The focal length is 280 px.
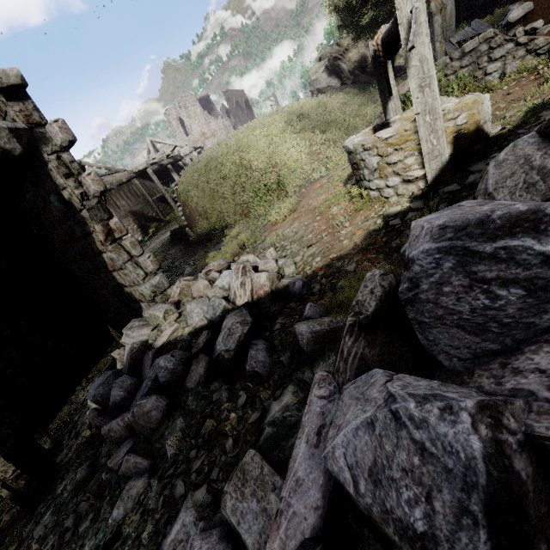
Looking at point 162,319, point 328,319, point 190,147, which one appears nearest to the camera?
point 328,319

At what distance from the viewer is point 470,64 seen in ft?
17.3

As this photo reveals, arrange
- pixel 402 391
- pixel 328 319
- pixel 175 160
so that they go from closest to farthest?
pixel 402 391, pixel 328 319, pixel 175 160

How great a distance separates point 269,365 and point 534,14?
23.1 feet

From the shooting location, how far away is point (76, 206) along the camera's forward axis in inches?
193

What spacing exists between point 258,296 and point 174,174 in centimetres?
2602

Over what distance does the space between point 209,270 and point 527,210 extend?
5.60 m

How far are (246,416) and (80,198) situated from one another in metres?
4.60

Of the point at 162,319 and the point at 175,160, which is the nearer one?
the point at 162,319

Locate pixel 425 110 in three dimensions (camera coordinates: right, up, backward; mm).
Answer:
(1840, 2008, -3355)

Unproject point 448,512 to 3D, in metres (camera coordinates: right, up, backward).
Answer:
(0.54, -0.74, -0.86)

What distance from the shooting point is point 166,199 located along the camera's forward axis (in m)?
27.4

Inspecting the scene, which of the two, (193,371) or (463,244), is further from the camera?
(193,371)

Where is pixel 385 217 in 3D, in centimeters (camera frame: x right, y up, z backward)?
(155, 80, -387)

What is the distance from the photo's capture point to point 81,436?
15.5 ft

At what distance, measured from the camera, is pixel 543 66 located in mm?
4418

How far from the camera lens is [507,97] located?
173 inches

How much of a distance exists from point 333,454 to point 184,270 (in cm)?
1103

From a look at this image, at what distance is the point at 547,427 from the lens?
2.62ft

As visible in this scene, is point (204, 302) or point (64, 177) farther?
point (64, 177)

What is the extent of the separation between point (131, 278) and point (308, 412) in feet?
16.3

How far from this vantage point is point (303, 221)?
19.3ft

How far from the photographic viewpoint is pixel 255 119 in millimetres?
14039
